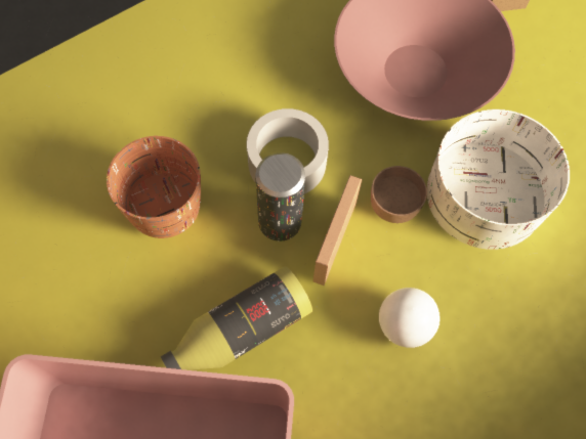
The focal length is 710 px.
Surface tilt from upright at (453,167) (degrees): 90
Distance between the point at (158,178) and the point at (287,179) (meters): 0.22
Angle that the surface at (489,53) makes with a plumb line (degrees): 49
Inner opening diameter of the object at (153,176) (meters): 0.10
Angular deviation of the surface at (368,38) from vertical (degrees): 49
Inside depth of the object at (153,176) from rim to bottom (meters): 0.08
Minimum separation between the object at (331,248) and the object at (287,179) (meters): 0.04
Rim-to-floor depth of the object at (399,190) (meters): 0.02
